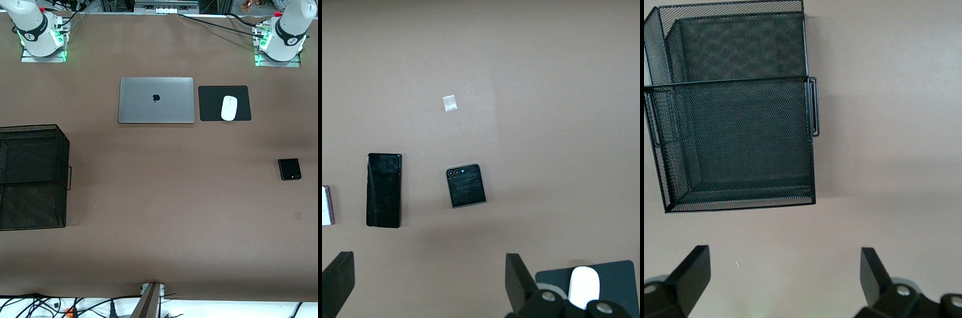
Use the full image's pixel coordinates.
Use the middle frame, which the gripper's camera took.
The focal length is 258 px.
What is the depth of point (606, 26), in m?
0.50
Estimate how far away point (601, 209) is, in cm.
52.9
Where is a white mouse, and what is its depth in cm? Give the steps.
Location: (583, 287)
Opposite edges: (569, 287), (599, 287)
Span in the image = 599 − 569 = 30 px
Physical span ≈ 6.0 cm
Distance from the camera = focal length × physical span ÷ span in the image = 258 × 6.0 ÷ 30 = 51.6 cm
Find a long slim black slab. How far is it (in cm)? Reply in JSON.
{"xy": [384, 191], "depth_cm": 54.3}
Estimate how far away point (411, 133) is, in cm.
53.6
